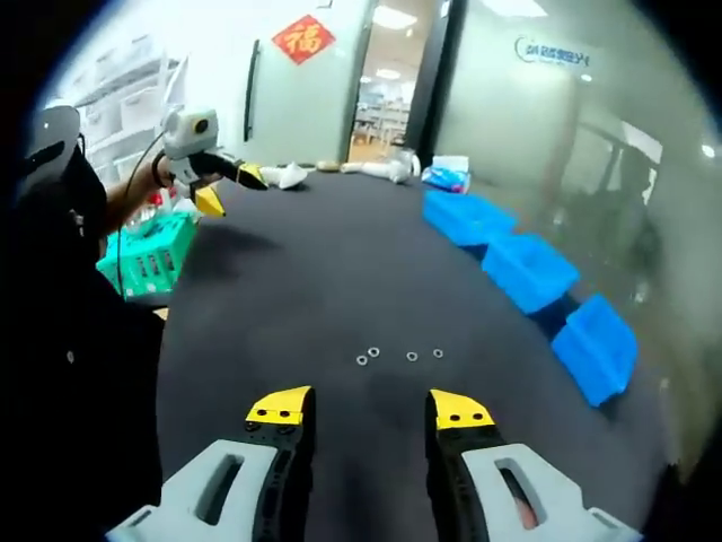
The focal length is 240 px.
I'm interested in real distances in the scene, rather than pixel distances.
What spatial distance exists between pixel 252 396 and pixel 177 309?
0.435 ft

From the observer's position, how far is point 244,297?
221 millimetres

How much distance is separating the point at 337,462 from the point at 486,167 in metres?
0.748

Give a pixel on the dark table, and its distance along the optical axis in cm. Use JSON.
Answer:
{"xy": [283, 305], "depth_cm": 22.4}

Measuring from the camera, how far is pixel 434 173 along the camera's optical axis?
0.641 metres

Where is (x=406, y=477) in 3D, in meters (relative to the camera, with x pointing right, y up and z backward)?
(0.023, -0.136, -0.121)

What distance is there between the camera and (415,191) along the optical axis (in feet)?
1.919

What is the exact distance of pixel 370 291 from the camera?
0.860ft

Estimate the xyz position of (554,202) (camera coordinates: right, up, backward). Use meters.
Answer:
(0.432, 0.179, -0.426)

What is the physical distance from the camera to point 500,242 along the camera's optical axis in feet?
1.069

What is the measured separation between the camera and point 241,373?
0.527ft

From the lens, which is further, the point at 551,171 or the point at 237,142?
the point at 237,142

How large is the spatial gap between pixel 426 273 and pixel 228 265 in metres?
0.252

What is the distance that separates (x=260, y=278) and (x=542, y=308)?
1.260 ft

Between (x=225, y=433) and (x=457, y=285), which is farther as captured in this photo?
(x=457, y=285)

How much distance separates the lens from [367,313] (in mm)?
237

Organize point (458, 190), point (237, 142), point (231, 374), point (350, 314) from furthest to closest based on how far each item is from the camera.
point (237, 142) > point (458, 190) > point (350, 314) > point (231, 374)

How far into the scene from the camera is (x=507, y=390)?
0.605 feet
